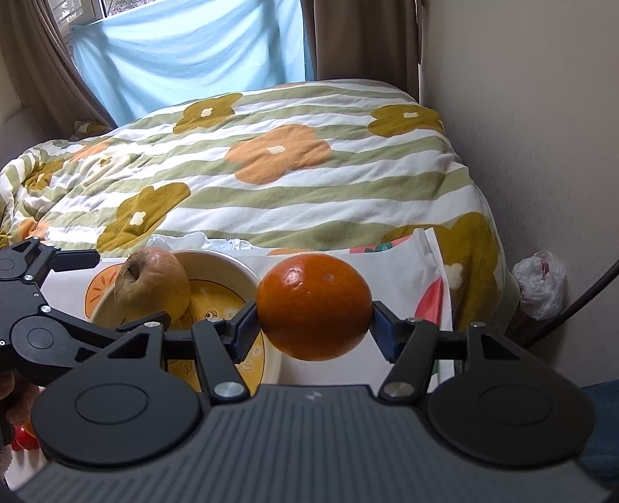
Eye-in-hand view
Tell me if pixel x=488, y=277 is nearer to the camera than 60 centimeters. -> yep
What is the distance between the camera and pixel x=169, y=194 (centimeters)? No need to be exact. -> I'd estimate 69 centimeters.
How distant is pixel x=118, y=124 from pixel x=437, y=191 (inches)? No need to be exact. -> 69 inches or so.
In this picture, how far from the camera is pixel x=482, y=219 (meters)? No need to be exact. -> Approximately 0.49 meters.
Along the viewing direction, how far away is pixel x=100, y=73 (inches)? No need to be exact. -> The depth is 43 inches.
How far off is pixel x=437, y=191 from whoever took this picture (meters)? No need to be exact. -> Approximately 0.58 meters.
